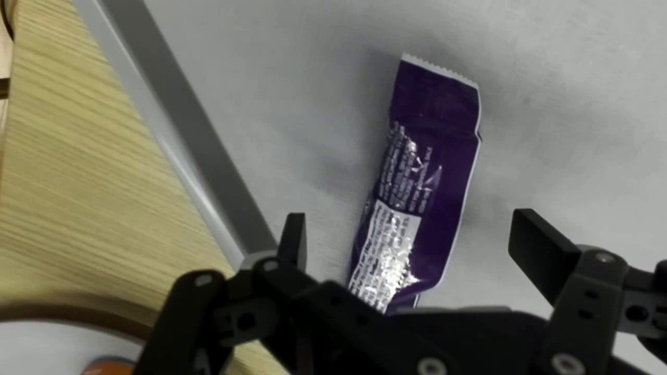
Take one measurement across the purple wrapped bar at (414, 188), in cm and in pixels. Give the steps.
True span ~ 3.8 cm
Opposite edges: (376, 179), (465, 201)
Span in the image = sqrt((465 - 376)**2 + (201 - 179)**2) = 92 px
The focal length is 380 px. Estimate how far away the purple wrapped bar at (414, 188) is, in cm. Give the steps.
Distance from the camera = focal length * true span / span in the image = 380 * 3.8 / 92 = 15.7 cm
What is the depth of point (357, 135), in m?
0.176
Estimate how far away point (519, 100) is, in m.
0.164
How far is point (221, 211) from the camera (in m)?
0.183
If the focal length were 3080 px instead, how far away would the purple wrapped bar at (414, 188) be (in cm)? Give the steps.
Distance from the camera = focal length * true span / span in the image = 3080 * 3.8 / 92 = 127.2 cm
